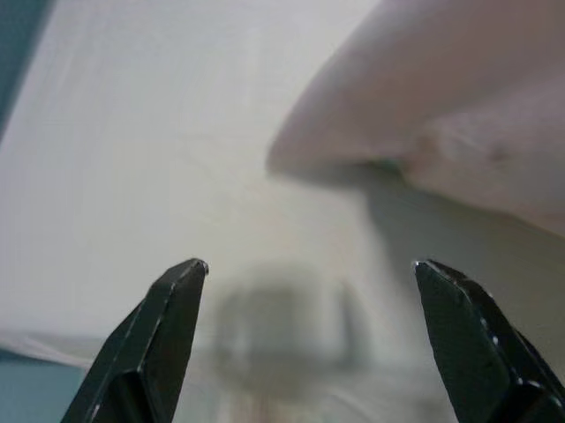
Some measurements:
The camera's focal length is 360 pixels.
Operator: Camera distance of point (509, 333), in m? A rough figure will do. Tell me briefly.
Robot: From the lens, point (509, 333) is about 0.08 metres away.
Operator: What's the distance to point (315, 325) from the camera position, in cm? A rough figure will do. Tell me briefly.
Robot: Seen from the camera, point (315, 325) lies at a depth of 22 centimetres.
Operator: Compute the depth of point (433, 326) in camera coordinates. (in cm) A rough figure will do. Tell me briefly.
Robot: The distance from the camera to point (433, 326) is 10 centimetres.
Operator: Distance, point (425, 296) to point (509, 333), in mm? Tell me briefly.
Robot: The distance of point (425, 296) from point (509, 333) is about 32 millimetres.
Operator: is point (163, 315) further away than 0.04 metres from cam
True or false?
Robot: True.
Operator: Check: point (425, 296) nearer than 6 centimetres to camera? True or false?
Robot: False.
